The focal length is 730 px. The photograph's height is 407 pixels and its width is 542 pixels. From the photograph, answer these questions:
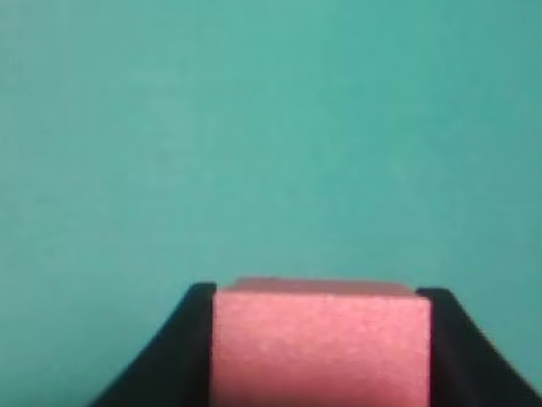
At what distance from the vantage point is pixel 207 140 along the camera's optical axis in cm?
16.7

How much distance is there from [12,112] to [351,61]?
0.076 meters

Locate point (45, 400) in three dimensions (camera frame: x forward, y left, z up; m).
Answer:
(0.167, 0.048, -0.042)

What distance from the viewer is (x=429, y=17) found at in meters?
0.163

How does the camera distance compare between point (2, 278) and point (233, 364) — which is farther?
point (2, 278)

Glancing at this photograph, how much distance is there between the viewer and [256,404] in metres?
0.105

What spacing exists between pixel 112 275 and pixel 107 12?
60mm

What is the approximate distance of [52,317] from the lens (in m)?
0.165

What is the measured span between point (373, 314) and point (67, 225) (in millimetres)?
85

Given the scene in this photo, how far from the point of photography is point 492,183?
16.3cm

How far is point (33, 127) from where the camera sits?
0.544 ft

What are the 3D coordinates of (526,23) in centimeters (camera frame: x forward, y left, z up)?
(16.2, -5.9, 4.1)

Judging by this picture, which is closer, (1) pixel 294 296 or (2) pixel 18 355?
(1) pixel 294 296

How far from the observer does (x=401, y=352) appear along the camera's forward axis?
0.105 metres

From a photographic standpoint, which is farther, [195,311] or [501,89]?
[501,89]

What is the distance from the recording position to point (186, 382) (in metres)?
0.095

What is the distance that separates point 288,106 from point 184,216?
1.34 inches

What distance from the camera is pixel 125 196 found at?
0.546 ft

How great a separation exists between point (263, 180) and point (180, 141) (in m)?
0.021

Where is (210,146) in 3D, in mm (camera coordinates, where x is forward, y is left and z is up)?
(167, 14, 13)

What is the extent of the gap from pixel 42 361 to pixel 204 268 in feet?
0.129
